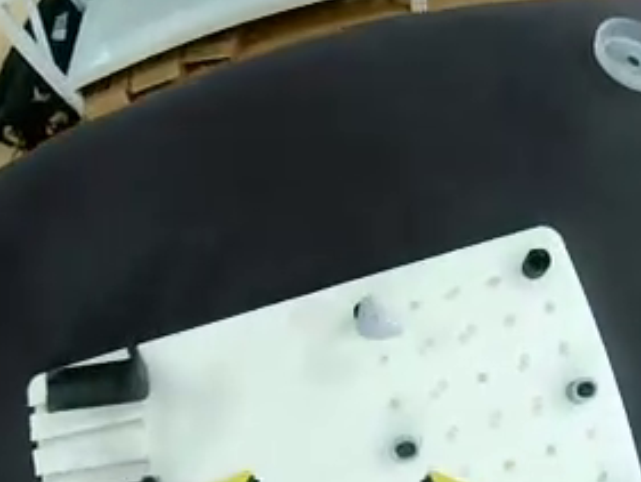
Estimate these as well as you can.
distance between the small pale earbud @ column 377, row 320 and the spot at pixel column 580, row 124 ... 0.18 m
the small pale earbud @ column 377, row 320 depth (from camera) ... 0.18 m
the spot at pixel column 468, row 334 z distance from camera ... 0.20 m
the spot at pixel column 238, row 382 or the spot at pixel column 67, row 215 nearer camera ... The spot at pixel column 238, row 382
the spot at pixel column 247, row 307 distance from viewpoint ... 0.24 m
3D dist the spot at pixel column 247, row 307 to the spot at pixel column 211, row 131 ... 0.12 m
